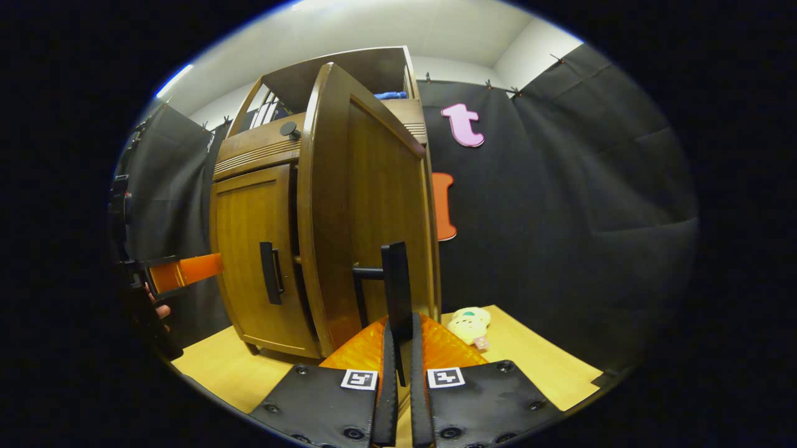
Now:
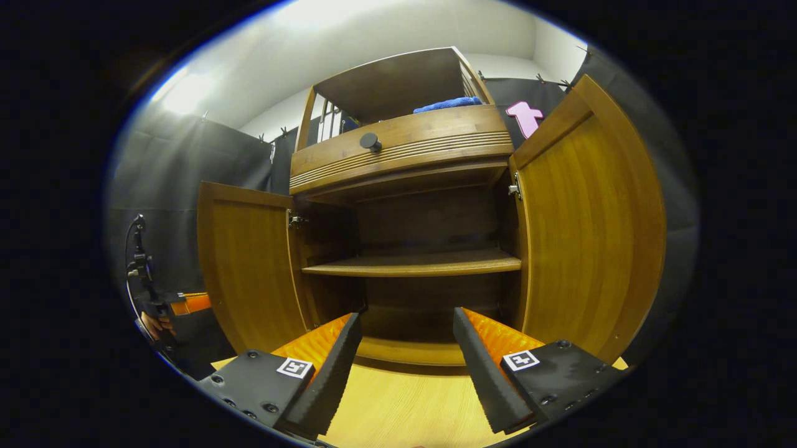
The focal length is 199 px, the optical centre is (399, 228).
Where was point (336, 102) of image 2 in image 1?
[278, 93]
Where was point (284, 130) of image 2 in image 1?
[226, 119]
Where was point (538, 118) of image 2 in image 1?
[472, 120]
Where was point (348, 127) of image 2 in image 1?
[279, 116]
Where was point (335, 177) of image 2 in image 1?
[254, 164]
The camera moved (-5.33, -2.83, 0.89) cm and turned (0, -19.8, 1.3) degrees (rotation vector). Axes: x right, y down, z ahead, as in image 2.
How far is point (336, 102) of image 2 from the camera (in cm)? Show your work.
Same point in image 1: (278, 93)
Lens distortion: too large to triangulate
Depth by eye ≈ 72.6 cm
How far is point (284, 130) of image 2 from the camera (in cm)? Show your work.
Same point in image 1: (226, 119)
Lens distortion: too large to triangulate
Depth by eye ≈ 119.5 cm
